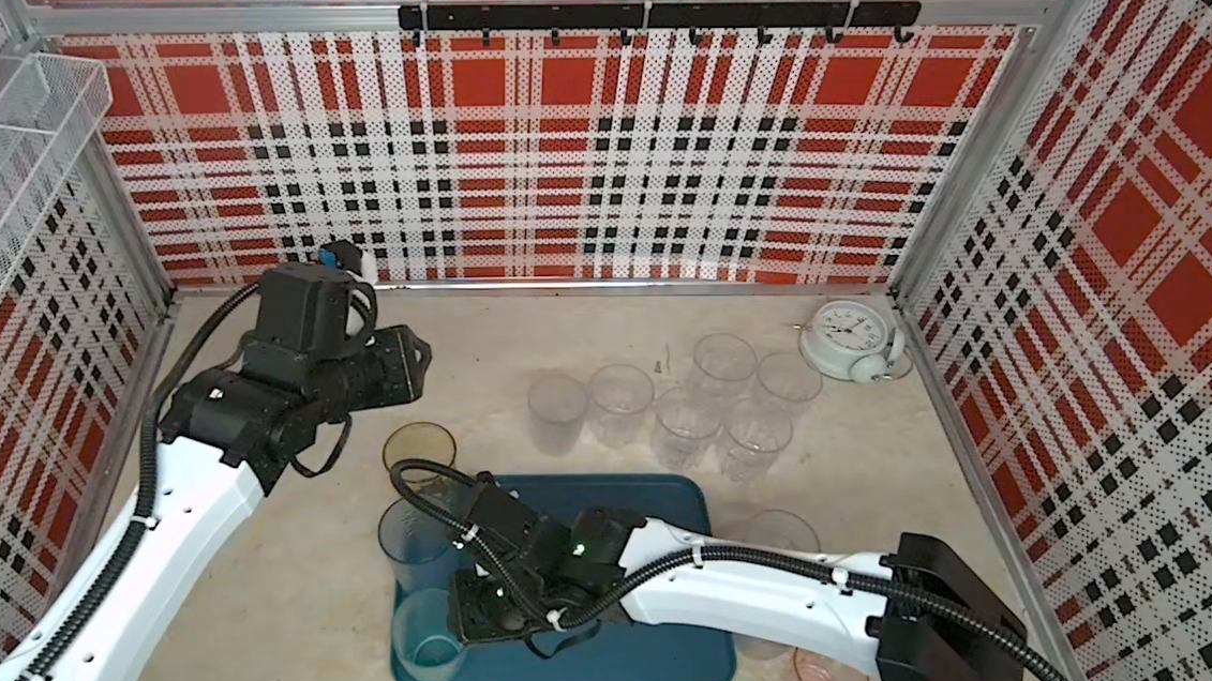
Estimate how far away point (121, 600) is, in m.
0.435
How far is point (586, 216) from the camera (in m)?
1.202
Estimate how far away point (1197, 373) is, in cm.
75.0
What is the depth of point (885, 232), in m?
1.199
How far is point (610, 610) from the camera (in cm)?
57.0
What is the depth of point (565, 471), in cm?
101.2
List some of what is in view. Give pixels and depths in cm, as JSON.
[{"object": "white alarm clock", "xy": [850, 339], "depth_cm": 110.8}, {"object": "black hook rail", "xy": [836, 15], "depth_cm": 90.2}, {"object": "clear glass", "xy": [722, 360], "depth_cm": 110.8}]
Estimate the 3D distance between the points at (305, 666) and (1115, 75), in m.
1.090
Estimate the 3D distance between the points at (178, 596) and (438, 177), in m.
0.783
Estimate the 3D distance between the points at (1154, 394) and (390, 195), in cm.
94.5
